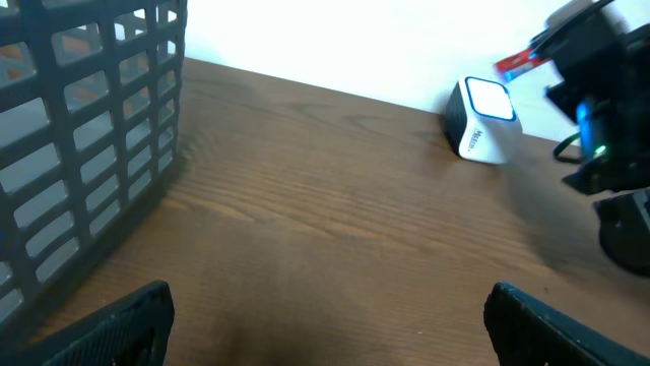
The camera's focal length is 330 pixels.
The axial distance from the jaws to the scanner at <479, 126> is 37 centimetres.
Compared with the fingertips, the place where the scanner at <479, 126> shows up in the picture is higher.
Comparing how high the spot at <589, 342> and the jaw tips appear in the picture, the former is lower.
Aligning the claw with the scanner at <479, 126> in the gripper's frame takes 21 centimetres to the right and 6 centimetres down.
